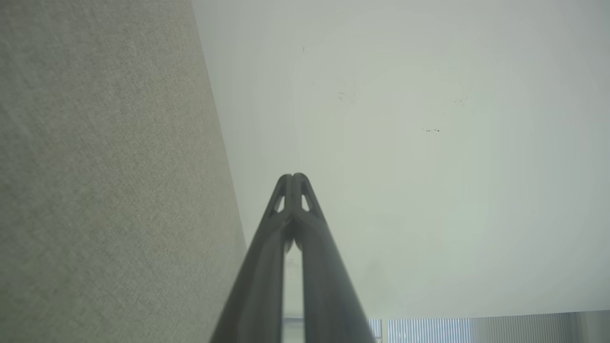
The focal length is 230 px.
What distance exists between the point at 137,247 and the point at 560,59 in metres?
0.892

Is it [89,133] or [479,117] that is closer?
[89,133]

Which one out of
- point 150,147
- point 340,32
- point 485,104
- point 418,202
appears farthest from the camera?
point 418,202

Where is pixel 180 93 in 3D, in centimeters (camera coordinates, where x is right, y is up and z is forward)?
(-13.7, 8.1, 26.0)

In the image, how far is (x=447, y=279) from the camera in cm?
91.4

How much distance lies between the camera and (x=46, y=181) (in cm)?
12.0

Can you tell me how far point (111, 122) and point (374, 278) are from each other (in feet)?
3.311

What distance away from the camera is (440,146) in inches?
25.89

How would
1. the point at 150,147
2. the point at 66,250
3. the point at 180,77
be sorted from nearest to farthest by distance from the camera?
the point at 66,250 < the point at 150,147 < the point at 180,77

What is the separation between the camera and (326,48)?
20.05 inches

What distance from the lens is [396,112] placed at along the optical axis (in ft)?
1.959

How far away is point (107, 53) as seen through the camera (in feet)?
0.525

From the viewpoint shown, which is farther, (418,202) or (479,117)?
(418,202)

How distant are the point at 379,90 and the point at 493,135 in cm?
37.3

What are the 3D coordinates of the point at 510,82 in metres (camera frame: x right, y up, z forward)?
(0.516, 0.205, 0.558)

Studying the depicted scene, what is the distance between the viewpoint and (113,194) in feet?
0.541

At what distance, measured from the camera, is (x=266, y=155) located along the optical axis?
65.6cm

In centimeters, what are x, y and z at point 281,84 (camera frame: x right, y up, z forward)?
(-5.0, 18.9, 55.0)

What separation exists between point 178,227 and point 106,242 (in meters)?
0.090

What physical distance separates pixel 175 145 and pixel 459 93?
63.9 centimetres

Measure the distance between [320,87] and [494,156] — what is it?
570mm

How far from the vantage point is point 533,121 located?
2.036 feet
